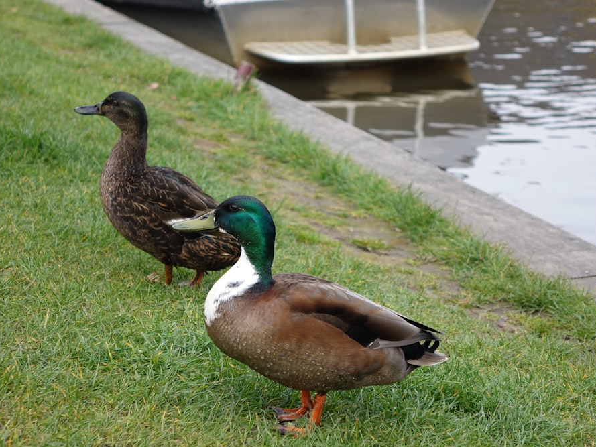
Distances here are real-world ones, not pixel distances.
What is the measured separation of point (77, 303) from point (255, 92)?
4.79m

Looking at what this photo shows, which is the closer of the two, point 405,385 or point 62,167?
point 405,385

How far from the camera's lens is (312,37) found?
1186cm

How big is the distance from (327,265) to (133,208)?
1.21m

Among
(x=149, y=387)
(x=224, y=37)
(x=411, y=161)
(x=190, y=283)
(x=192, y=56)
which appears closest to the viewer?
(x=149, y=387)

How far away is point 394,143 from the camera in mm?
8237

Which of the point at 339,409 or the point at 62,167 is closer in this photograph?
the point at 339,409

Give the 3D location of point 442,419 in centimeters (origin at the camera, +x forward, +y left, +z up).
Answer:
(288, -55, -75)

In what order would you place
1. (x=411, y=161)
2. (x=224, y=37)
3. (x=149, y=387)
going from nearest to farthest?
(x=149, y=387)
(x=411, y=161)
(x=224, y=37)

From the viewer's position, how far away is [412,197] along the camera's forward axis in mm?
5377

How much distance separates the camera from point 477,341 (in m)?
3.61

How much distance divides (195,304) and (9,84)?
3790 mm

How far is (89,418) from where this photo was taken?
2.63m

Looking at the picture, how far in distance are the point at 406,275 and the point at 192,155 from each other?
219 cm

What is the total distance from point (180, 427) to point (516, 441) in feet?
4.09

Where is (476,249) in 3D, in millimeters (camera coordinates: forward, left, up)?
(4720, -1120, -164)

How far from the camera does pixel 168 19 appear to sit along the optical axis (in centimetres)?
1726

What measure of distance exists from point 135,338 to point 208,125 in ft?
13.5

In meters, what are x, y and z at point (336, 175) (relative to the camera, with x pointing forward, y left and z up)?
(5.94, -0.30, 0.38)

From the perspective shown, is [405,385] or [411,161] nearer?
[405,385]

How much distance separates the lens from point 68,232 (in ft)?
13.6

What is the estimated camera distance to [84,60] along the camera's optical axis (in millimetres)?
8406

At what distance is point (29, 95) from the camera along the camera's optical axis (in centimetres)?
635
